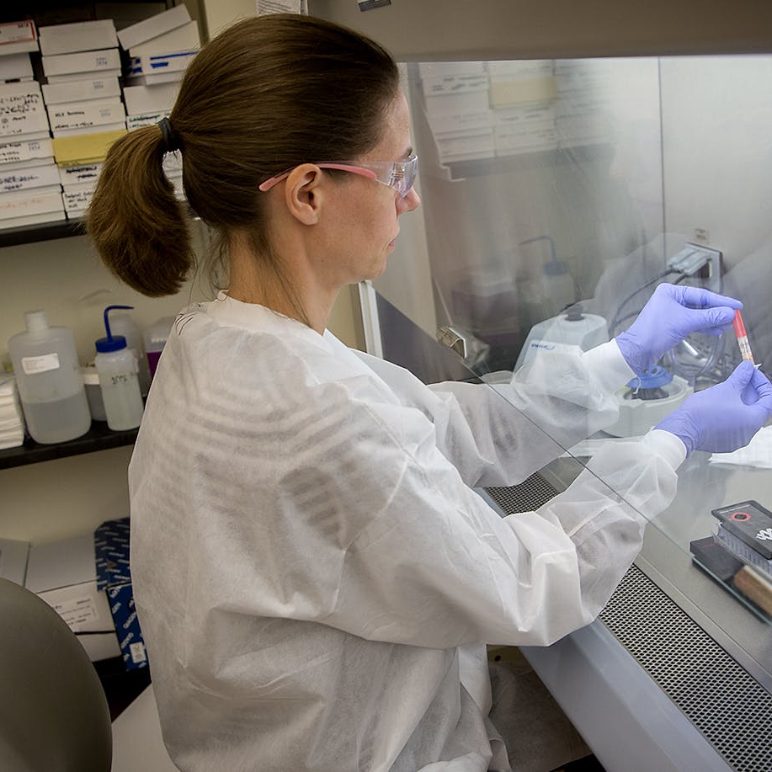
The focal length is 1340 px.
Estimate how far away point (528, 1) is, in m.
1.318
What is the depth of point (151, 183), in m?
1.433
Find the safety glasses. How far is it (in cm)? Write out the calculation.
Position in the image: (366, 169)
Edges: (258, 186), (416, 172)
Apparent size = √((416 − 258)² + (186 − 172)²) = 159 px
Physical size ≈ 16.6 cm
Depth = focal length × physical size / apparent size = 1340 × 16.6 / 159 = 139.9 cm
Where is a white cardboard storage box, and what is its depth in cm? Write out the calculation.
Position in the image: (75, 591)
Edges: (49, 543), (109, 657)
Apparent size = √((109 − 49)² + (657 − 543)²) = 129 px
Physical size ≈ 22.2 cm
Depth = focal length × physical size / apparent size = 1340 × 22.2 / 129 = 230.6 cm
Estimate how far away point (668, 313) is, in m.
1.551
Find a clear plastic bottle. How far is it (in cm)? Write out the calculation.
Position in the image: (49, 380)
Edges: (32, 311), (63, 441)
Apparent size = √((63 − 32)² + (441 − 311)²) = 134 px
Physical size ≈ 22.4 cm
Depth = focal length × physical size / apparent size = 1340 × 22.4 / 134 = 224.0 cm
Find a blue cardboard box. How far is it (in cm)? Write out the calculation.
Position in the image: (119, 588)
Edges: (108, 520), (135, 669)
Apparent size = √((135 − 108)² + (669 − 520)²) = 151 px
Physical size ≈ 25.7 cm
Depth = focal length × physical size / apparent size = 1340 × 25.7 / 151 = 228.1 cm
